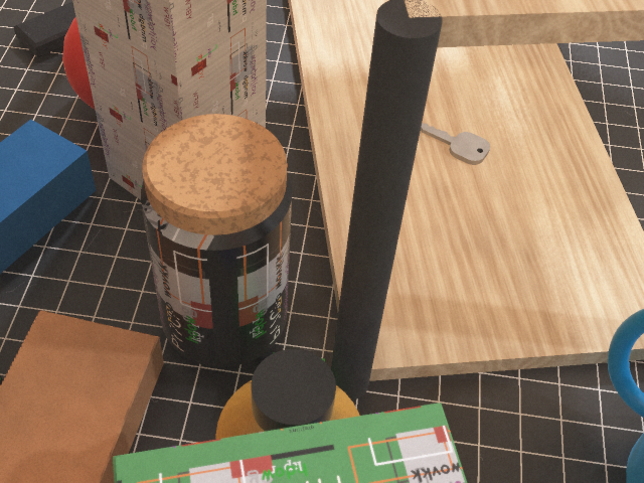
1. What's the camera depth reading for the spot at pixel (46, 98)? Use a full sentence.
The spot at pixel (46, 98) appears at a camera distance of 0.567 metres.
2. If you measured straight from the jar located at (218, 236) to the block located at (11, 196) with a ruler, what would you get? Use a full sentence.
distance from the jar located at (218, 236) to the block located at (11, 196) is roughly 0.167 metres
3. please estimate depth for the block located at (11, 196)
Use a full sentence.
The distance from the camera to the block located at (11, 196) is 0.466 metres.
4. distance from camera to the jar located at (218, 236)? Use a full sentence.
In this image, the depth of the jar located at (218, 236) is roughly 0.361 metres.
5. Of the two, the spot at pixel (424, 176) and the spot at pixel (374, 389), which one is farther back? Use a full sentence.
Between the spot at pixel (424, 176) and the spot at pixel (374, 389), the object deeper in the scene is the spot at pixel (424, 176).
6. The spot at pixel (183, 378) or the key located at (461, 144): which one is nearer the camera? Use a full sentence.
Out of the spot at pixel (183, 378) and the key located at (461, 144), closest to the camera is the spot at pixel (183, 378).
7. How far off is the spot at pixel (424, 176) from the key located at (461, 144)? Use a full sentence.
The distance of the key located at (461, 144) from the spot at pixel (424, 176) is about 0.036 metres.
8. When you look at this photo, can you tell me which of the two, the spot at pixel (471, 68) or the spot at pixel (638, 468), is positioned farther away from the camera that took it? Use a full sentence.
In terms of distance to the camera, between the spot at pixel (471, 68) and the spot at pixel (638, 468) the larger belongs to the spot at pixel (471, 68).
